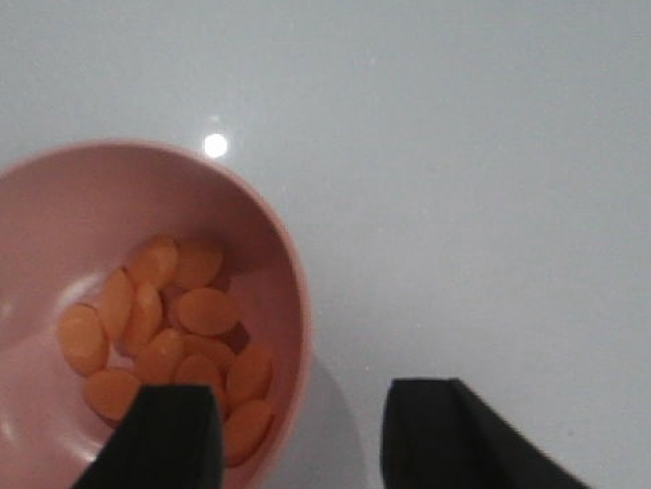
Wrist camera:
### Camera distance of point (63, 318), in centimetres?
That's 24.0 centimetres.

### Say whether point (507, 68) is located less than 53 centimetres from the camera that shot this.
Yes.

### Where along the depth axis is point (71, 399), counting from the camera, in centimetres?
Point (71, 399) sits about 23.1 centimetres away.

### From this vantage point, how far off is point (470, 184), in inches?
Maybe 10.8 inches.

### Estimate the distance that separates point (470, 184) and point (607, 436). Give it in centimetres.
They're about 10.6 centimetres apart.

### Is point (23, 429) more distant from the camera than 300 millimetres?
No.

